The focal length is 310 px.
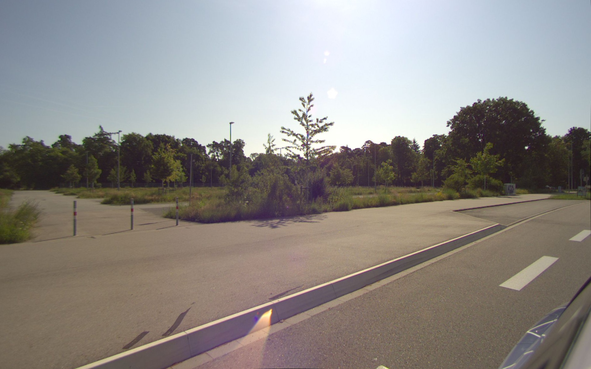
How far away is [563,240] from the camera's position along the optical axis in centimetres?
792

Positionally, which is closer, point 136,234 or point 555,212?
point 136,234

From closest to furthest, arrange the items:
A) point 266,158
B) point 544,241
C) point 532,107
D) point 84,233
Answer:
1. point 544,241
2. point 84,233
3. point 266,158
4. point 532,107

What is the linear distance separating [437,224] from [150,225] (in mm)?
9739

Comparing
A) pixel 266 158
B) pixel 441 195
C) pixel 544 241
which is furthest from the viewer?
pixel 266 158

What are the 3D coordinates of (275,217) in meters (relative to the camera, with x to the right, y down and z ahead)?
(-0.67, 1.50, 12.89)

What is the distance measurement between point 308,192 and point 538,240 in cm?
1073

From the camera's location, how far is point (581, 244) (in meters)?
7.48

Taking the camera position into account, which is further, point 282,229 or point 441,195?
point 441,195

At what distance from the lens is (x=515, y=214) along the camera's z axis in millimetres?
14340

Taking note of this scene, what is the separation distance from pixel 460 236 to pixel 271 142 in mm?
32122

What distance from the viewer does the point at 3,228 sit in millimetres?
7458

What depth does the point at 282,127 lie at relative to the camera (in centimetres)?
1706

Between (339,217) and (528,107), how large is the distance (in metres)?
73.2

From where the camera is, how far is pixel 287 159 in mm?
16309

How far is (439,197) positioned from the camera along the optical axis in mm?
26185

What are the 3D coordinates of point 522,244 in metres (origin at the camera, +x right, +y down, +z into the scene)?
(5.63, 1.49, 7.46)

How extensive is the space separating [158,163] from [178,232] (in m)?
22.9

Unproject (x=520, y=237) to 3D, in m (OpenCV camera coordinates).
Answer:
(6.22, 1.48, 8.29)

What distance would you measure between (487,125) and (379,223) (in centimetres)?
6717

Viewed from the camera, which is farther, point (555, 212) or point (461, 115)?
point (461, 115)

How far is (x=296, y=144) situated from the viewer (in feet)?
54.5

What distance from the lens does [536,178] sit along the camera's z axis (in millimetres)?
51305
